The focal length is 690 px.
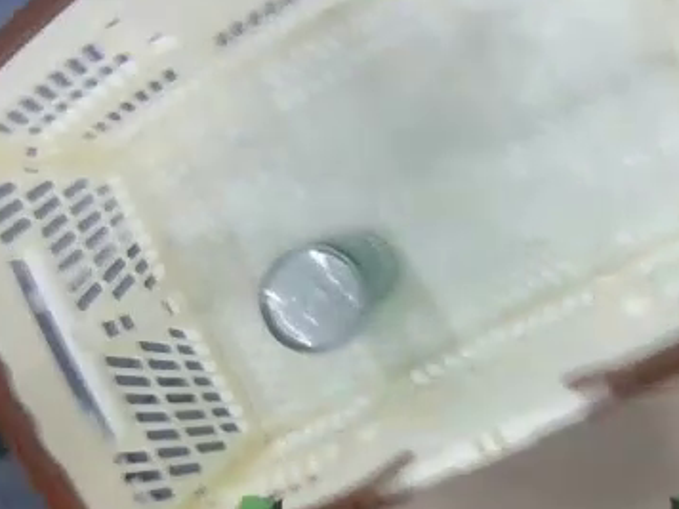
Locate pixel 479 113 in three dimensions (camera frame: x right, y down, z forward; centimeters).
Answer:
(8.4, -8.7, 41.3)

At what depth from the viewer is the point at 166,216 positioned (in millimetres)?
472

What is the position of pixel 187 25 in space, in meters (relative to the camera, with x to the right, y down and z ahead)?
(-0.082, -0.120, 0.347)

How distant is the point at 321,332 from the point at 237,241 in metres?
0.16

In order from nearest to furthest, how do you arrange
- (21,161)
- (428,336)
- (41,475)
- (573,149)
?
(41,475) < (21,161) < (573,149) < (428,336)

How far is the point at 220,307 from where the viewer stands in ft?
1.54

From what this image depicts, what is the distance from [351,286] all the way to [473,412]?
79 mm

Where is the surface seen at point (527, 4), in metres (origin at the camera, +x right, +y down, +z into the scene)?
(0.111, -0.156, 0.398)

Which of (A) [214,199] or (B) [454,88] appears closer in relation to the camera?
(B) [454,88]

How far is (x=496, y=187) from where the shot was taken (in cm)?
41.4

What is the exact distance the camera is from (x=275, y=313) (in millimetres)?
318

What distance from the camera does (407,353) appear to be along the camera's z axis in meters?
0.44

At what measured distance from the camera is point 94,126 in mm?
406

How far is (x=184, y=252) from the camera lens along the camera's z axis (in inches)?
18.53

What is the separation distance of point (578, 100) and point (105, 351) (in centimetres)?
31.0

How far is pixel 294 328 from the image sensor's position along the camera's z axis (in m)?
0.32

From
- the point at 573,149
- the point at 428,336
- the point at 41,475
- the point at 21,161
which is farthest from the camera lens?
the point at 428,336

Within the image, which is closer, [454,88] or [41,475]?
[41,475]

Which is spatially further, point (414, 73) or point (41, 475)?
point (414, 73)

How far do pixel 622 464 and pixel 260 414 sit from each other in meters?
0.25

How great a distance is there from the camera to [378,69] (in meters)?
0.43

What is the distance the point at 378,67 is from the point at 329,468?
0.24 metres

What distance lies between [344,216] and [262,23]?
13.1 centimetres
